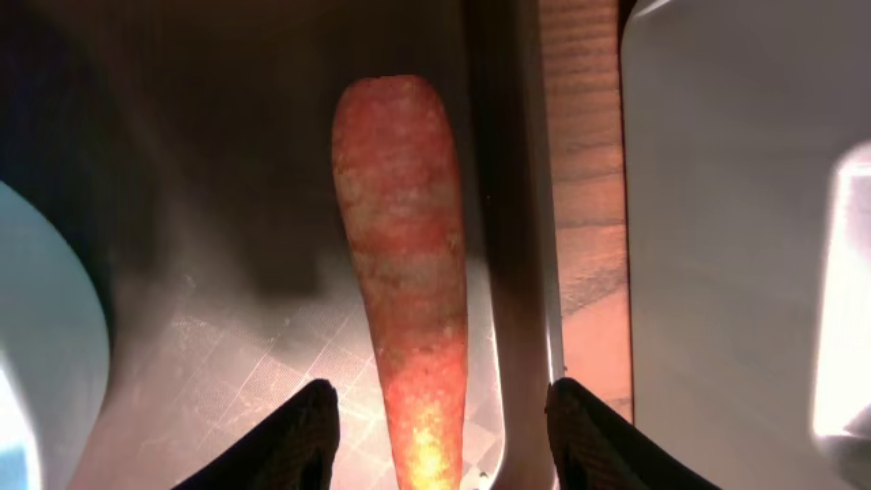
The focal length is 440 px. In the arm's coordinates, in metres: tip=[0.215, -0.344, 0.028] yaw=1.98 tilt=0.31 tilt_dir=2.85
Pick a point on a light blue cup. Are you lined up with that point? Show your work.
Light blue cup: at (52, 321)
Spot straight below the gripper: (425, 378)
Gap right in the image ≈ -0.074 m
Gap up in the image ≈ 0.019 m
Image right, in the arm's axes = (cos(yaw), sin(yaw)) = (cos(1.98), sin(1.98)) = (-0.398, 0.917)
Image up, in the arm's axes = (-sin(yaw), cos(yaw)) = (-0.917, -0.398)
Move = gap right × image right + gap up × image up = -0.074 × (-0.398, 0.917) + 0.019 × (-0.917, -0.398) = (0.012, -0.075) m
New position = tip + move = (0.215, -0.344) + (0.012, -0.075) = (0.227, -0.419) m
Length of the move = √(0.012² + (-0.075)²) = 0.076 m
Lined up (within 0.02 m)? 0.076 ≥ 0.02, so no
